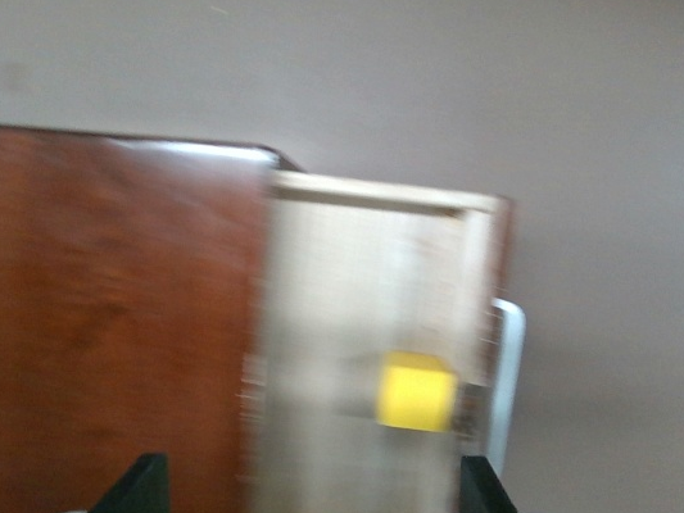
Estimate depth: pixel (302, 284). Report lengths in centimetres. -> 41.6 centimetres
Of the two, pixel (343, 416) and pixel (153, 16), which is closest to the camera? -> pixel (343, 416)
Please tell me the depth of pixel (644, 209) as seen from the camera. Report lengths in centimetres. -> 52.2 centimetres
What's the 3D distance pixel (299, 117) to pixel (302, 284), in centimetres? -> 20.3 centimetres
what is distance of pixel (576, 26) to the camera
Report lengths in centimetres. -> 51.0 centimetres
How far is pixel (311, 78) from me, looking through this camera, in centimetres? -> 52.5 centimetres
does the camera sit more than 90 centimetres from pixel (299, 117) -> no
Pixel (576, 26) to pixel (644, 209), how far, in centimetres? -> 20.2 centimetres
